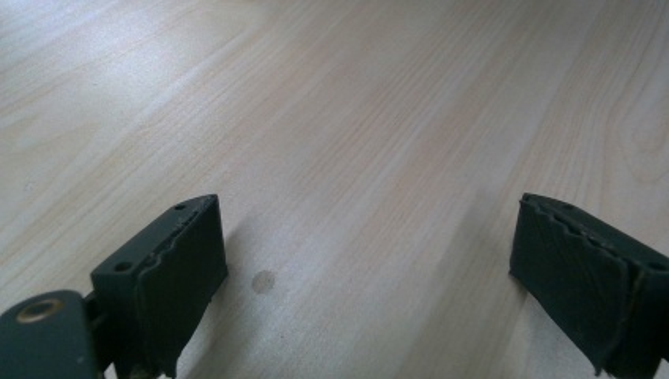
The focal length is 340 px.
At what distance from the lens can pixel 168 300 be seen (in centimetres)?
6.5

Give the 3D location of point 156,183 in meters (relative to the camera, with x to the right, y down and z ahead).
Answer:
(-0.058, -0.002, 0.112)

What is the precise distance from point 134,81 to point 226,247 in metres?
0.08

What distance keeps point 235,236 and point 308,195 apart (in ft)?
0.08

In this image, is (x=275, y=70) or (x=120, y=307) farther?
(x=275, y=70)

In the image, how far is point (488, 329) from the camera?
92 mm

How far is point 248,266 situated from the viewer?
10.0cm

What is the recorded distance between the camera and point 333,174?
0.375 feet

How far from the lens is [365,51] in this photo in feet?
0.46

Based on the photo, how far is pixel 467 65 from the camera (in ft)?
0.45

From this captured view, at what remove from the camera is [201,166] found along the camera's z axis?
0.379 ft

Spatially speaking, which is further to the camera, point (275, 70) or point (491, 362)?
point (275, 70)

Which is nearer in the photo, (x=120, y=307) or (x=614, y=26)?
(x=120, y=307)

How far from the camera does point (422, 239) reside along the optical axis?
104 mm

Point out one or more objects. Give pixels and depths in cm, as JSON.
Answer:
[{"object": "tabletop", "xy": [355, 119], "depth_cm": 12.5}]

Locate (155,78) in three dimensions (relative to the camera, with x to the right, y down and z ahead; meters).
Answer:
(-0.071, -0.044, 0.134)

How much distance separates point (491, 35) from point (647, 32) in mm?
68
